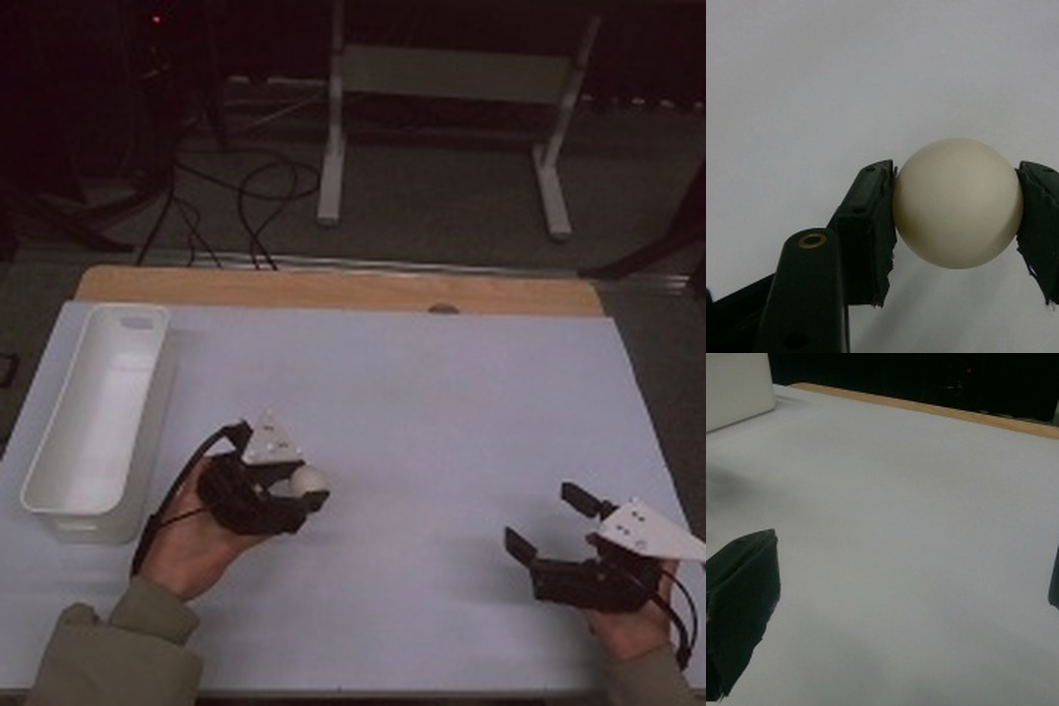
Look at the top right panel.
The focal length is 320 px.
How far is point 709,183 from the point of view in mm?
209

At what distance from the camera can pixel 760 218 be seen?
0.636 ft

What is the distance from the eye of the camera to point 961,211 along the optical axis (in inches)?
2.87

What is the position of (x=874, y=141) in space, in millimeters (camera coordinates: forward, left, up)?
(212, 5, 23)

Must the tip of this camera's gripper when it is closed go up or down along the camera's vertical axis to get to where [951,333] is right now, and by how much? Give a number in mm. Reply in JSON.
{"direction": "down", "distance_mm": 70}

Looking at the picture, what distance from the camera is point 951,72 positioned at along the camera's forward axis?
236 millimetres

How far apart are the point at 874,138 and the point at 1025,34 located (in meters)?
0.16

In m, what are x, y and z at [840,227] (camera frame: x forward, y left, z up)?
(0.069, 0.009, -0.011)

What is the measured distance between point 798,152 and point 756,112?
0.05 meters

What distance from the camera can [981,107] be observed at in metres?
0.22

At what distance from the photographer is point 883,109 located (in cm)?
22.4

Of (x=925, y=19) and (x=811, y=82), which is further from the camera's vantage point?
(x=925, y=19)

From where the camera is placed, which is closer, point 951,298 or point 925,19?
point 951,298

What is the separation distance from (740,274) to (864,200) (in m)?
0.14

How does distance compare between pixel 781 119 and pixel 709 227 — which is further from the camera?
pixel 781 119

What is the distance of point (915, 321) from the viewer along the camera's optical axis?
0.16 metres

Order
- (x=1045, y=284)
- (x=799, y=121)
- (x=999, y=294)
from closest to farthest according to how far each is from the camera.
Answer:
(x=1045, y=284) < (x=999, y=294) < (x=799, y=121)

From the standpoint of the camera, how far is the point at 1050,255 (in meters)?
0.07

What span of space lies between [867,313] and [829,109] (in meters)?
0.14

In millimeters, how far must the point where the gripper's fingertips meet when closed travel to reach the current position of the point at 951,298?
75

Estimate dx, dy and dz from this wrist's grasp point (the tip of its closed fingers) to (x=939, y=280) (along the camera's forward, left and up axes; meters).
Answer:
(0.055, -0.005, -0.047)

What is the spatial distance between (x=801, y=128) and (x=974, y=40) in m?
0.15

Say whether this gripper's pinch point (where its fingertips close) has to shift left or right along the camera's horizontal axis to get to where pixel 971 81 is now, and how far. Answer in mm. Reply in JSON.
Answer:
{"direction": "right", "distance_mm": 41}

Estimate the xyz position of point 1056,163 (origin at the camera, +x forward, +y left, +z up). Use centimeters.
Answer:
(19.1, -11.1, 0.8)

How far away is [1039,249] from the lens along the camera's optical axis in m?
0.07

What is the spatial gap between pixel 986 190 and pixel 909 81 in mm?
178

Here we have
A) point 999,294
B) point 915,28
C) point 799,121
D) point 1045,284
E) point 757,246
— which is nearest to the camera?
point 1045,284
